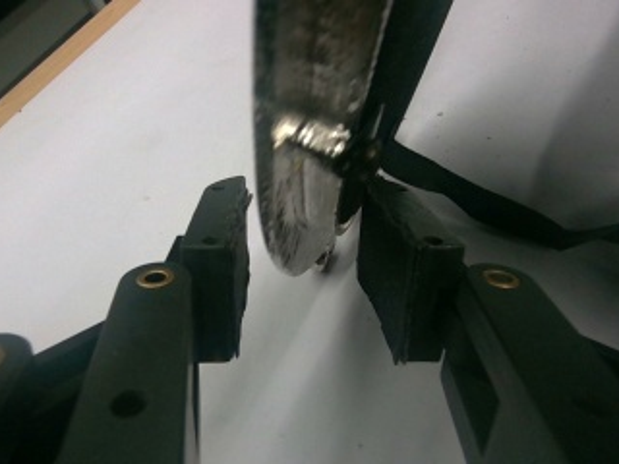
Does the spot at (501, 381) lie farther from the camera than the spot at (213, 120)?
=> No
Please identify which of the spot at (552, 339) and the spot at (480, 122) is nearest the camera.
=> The spot at (552, 339)
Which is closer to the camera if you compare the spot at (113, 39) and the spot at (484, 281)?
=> The spot at (484, 281)
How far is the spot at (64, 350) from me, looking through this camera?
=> 6.5 cm
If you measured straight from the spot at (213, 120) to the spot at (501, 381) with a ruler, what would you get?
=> 18.5 cm
